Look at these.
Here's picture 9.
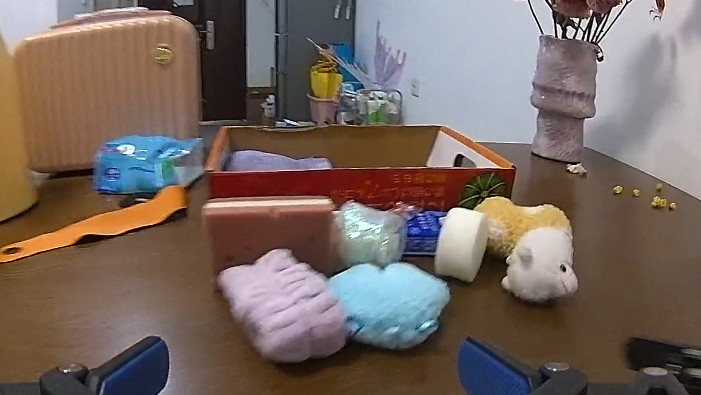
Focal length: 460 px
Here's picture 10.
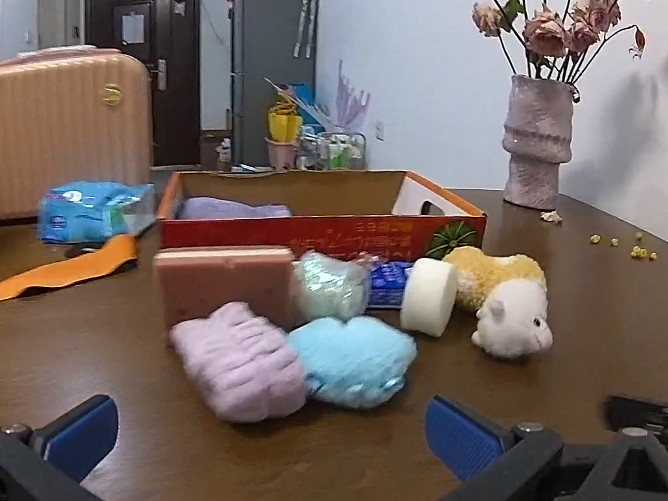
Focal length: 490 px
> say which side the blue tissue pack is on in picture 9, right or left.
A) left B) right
A
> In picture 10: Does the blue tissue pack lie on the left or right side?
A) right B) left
B
